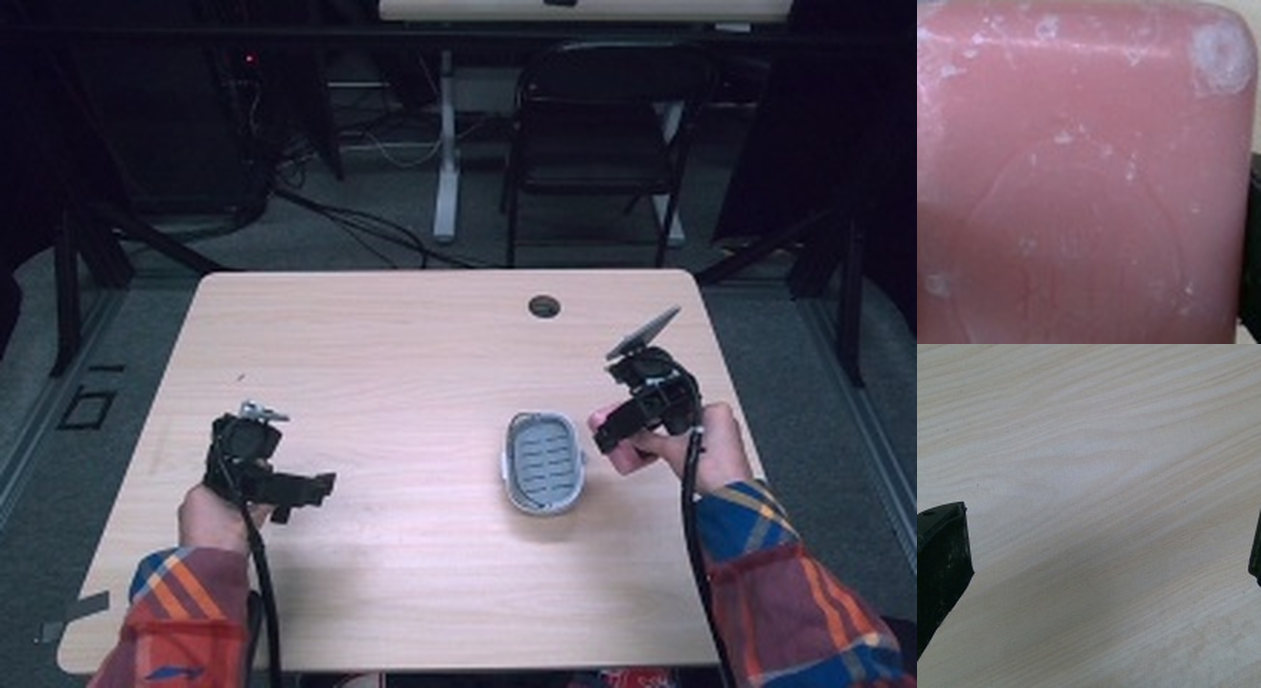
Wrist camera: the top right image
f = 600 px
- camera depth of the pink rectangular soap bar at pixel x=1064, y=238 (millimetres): 80
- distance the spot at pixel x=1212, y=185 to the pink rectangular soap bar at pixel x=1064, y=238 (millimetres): 21
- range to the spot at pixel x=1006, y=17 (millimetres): 76
